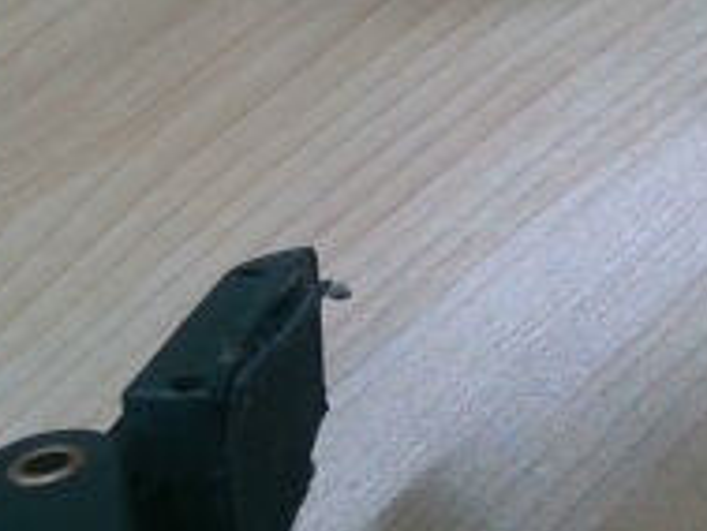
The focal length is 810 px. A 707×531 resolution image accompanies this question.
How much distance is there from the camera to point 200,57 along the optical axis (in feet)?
0.610

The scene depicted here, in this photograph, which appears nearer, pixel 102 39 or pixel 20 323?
pixel 20 323

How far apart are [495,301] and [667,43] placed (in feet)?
0.223

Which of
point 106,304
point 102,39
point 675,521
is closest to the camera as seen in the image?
point 675,521

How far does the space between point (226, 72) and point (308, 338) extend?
0.103 meters

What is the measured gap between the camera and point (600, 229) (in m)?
0.137

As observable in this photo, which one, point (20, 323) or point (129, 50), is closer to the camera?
point (20, 323)

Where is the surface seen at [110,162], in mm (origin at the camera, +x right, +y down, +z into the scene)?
(-48, -21, 174)

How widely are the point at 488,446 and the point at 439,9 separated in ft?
0.331

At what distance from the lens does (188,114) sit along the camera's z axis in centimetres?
17.7

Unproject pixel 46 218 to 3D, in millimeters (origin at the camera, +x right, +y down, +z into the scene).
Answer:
(-59, -9, 169)

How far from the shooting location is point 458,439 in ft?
0.403

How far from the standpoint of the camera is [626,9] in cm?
16.4

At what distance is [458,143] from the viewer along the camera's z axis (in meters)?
0.155

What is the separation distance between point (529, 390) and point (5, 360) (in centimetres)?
9.2

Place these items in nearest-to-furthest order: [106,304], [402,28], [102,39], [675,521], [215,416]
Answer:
[215,416] → [675,521] → [106,304] → [402,28] → [102,39]

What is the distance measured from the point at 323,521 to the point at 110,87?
0.112 m

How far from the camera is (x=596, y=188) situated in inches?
5.56

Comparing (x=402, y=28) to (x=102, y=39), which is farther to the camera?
(x=102, y=39)

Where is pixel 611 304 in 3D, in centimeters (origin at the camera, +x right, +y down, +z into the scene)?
(4.2, 0.6, 12.9)

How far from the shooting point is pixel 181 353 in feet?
0.260

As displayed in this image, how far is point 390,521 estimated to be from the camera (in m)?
0.119

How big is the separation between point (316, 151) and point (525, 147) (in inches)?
1.62
